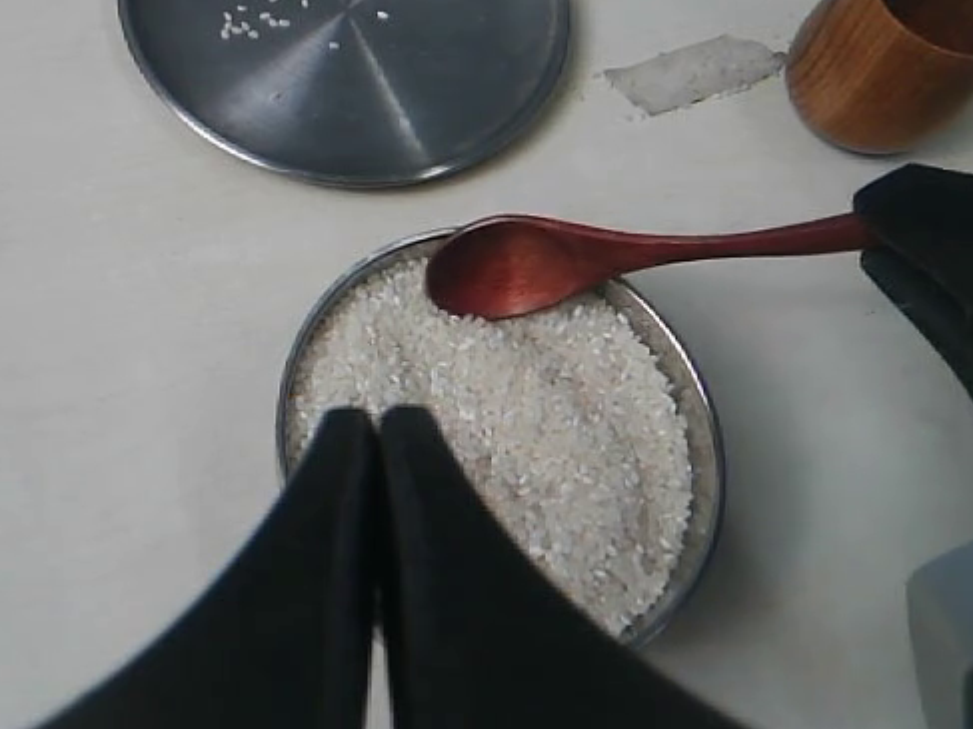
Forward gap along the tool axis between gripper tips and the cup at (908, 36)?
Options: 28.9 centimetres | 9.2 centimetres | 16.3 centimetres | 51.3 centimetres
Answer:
28.9 centimetres
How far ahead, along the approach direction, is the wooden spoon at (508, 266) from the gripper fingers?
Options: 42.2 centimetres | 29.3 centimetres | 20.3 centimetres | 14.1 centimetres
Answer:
20.3 centimetres
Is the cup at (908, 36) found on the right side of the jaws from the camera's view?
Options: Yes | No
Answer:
Yes
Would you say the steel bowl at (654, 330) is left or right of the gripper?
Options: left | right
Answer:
right
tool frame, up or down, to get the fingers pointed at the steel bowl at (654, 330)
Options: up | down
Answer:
down
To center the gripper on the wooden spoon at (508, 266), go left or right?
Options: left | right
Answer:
right
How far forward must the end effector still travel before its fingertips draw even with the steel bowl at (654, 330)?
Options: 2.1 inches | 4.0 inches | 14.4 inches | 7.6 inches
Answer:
7.6 inches
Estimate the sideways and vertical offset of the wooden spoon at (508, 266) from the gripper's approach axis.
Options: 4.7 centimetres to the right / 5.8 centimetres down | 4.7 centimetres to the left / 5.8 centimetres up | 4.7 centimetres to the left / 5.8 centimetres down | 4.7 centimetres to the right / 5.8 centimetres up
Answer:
4.7 centimetres to the right / 5.8 centimetres down
